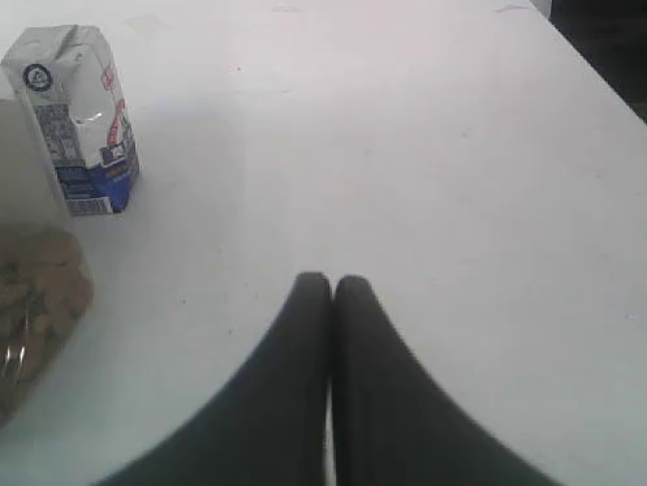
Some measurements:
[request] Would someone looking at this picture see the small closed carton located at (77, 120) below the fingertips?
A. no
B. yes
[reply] A
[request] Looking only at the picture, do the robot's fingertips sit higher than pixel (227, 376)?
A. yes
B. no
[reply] A
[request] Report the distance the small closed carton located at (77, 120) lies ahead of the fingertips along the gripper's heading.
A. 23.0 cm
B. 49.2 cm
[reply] A
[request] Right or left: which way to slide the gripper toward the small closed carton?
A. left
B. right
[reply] A
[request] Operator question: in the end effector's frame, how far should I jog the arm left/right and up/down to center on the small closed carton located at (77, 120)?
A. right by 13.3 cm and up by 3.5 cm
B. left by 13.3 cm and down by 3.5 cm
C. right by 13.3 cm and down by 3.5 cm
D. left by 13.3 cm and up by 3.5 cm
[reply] B
